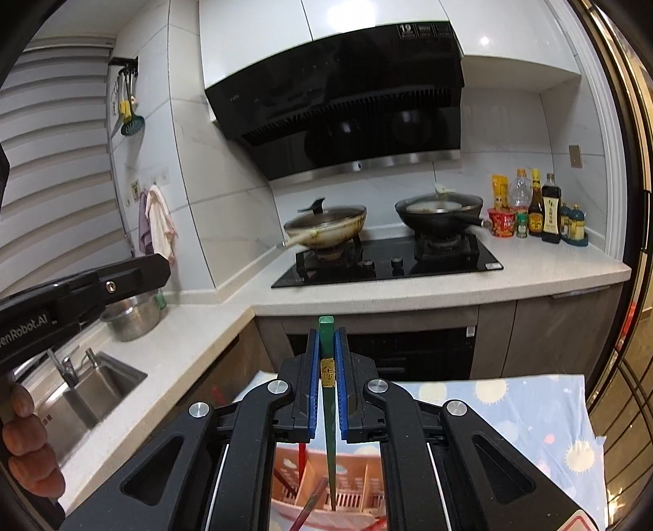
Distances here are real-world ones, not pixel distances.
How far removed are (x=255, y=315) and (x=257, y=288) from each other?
128 mm

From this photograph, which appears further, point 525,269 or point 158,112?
point 158,112

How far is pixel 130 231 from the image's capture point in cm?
86.8

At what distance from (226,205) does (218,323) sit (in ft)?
1.503

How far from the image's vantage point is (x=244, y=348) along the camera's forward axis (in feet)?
2.375

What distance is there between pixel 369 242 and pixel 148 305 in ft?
3.052

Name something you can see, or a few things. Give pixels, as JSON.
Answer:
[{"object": "sink", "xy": [93, 389]}, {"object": "blue sun-patterned cloth", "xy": [532, 401]}, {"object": "green chopstick", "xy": [328, 401]}]

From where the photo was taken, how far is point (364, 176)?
1.100 m

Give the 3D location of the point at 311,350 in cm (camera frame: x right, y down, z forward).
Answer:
(-0.6, 3.4, 9.9)

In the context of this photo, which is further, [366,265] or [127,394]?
[366,265]

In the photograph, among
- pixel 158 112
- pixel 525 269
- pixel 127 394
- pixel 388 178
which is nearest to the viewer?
pixel 127 394

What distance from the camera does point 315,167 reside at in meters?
1.080

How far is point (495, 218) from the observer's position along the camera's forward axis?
858 millimetres

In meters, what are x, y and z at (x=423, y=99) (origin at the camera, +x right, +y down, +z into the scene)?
(0.339, -0.589, 0.710)

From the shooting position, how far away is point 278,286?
0.856m

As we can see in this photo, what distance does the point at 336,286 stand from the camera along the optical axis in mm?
774

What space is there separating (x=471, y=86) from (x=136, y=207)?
150.1 centimetres

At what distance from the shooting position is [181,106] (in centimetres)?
65.2
